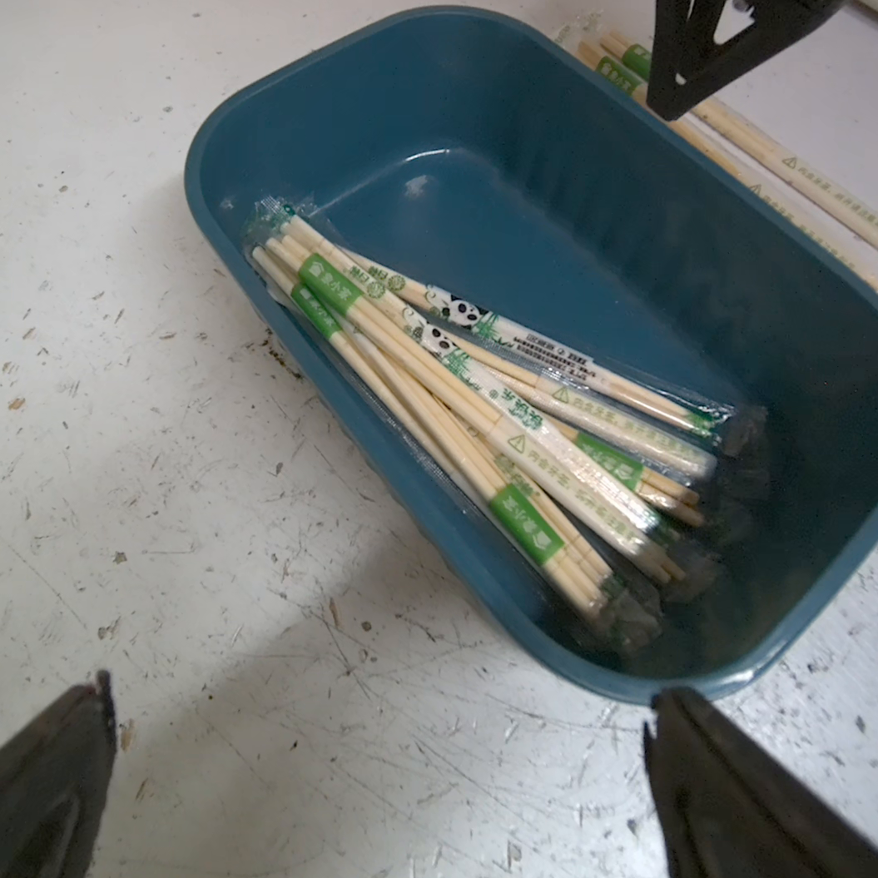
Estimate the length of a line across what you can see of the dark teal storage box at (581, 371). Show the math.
Physical size ~ 26.3 cm
Edge pixels: (245, 89), (839, 588)
Size in pixels = sqrt((839 - 245)**2 + (588 - 89)**2) = 776 px
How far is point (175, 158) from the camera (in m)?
0.294
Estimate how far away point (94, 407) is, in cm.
23.3
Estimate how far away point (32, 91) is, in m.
0.315
